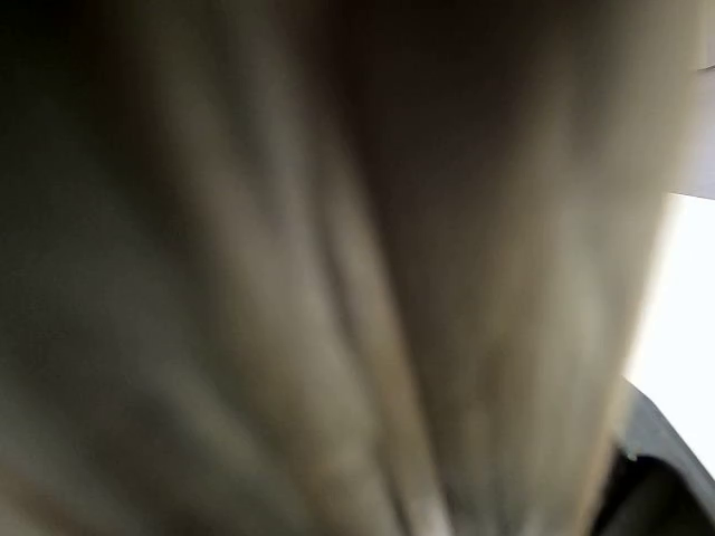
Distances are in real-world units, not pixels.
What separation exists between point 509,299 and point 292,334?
0.053m

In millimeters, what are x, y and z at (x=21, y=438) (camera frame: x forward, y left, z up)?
(73, 76, -34)

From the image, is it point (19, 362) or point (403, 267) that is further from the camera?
point (19, 362)

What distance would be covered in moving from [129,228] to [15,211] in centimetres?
2.2

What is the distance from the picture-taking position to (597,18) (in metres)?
0.068

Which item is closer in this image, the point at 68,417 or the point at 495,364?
the point at 495,364

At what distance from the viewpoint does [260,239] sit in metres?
0.054

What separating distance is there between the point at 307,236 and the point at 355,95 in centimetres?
2.6

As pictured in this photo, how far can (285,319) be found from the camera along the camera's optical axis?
3.40 inches

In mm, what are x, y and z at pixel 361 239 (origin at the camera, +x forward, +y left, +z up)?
(58, 1, 8)

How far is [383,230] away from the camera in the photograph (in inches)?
2.17

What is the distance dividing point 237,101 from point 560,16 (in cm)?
7.0

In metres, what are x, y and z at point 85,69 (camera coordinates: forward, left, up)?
(0.071, 0.060, 0.045)

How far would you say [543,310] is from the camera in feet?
0.200

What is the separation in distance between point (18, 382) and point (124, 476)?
0.106 ft

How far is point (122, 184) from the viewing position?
0.076 metres

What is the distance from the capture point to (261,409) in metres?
0.095

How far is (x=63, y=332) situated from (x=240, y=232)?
0.061 m

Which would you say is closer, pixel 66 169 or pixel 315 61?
pixel 315 61

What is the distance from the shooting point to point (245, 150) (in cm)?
5.0

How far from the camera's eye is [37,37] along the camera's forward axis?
0.205 feet
